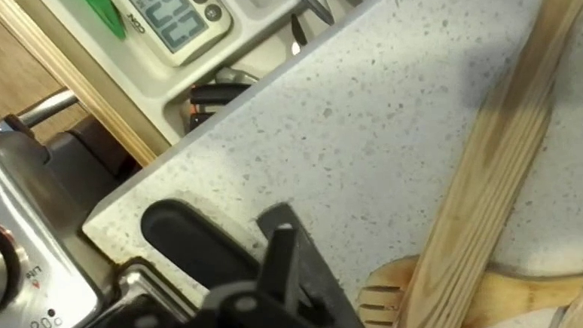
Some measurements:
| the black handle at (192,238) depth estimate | 12 inches |
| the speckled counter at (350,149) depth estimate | 12 inches |
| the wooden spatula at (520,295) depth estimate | 14 inches |
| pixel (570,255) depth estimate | 14 inches |
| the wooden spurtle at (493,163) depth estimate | 12 inches |
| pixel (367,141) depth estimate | 12 inches |
